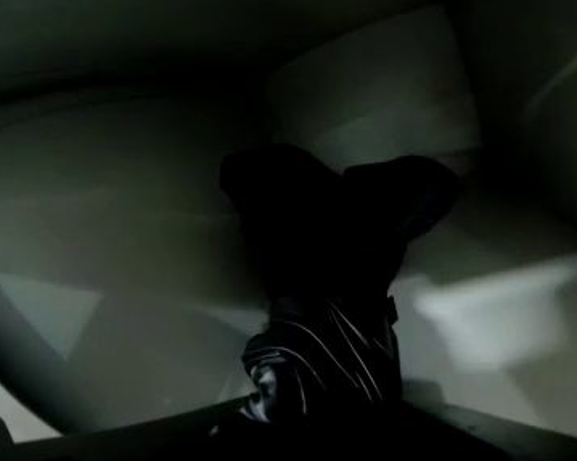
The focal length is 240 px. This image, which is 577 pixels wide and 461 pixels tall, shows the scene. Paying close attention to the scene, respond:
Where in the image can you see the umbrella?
(315,342)

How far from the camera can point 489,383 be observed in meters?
0.096

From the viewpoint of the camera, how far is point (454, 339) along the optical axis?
0.440 feet

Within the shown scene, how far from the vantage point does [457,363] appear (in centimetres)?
11.9

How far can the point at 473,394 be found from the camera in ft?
0.318

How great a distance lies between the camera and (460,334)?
134 millimetres

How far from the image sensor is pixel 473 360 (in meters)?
0.114

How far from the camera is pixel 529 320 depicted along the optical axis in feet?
0.356

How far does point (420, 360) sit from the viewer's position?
0.137 metres
